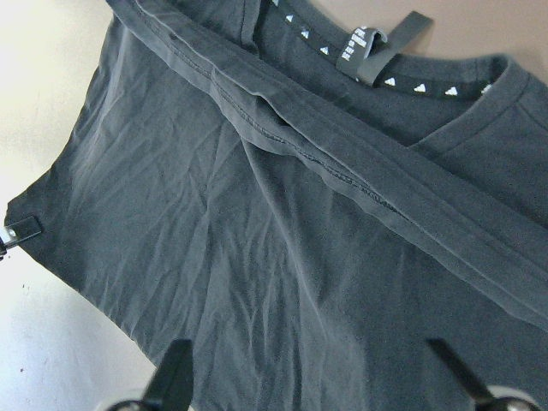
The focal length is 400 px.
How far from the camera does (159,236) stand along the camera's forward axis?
0.375m

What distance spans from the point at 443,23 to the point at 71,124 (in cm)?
41.1

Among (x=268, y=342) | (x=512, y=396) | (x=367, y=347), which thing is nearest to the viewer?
(x=512, y=396)

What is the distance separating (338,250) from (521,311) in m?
0.114

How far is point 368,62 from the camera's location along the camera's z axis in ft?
0.877

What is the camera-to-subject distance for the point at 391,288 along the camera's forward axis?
0.264 meters

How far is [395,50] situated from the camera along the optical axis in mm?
262

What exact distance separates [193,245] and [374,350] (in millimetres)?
175

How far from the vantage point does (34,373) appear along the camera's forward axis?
0.511m

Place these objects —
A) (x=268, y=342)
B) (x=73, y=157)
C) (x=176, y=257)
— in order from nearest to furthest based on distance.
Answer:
(x=268, y=342)
(x=176, y=257)
(x=73, y=157)

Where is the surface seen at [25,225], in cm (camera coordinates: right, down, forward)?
(-28.9, 2.5, 45.7)

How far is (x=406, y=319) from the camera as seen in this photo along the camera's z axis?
26.0cm

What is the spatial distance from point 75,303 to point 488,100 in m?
0.463

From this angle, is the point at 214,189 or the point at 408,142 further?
the point at 214,189

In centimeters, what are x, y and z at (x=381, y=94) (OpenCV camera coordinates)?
(7.3, -7.5, 27.0)

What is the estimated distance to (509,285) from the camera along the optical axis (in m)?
0.221

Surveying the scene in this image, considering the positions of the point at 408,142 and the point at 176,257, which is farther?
the point at 176,257

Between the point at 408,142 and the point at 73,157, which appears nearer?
the point at 408,142

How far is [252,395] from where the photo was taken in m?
0.329

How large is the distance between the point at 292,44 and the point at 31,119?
40.0 cm

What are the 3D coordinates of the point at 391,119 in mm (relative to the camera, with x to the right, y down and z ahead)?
(79, -57, 267)

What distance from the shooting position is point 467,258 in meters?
0.231

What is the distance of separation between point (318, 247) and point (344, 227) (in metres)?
0.024
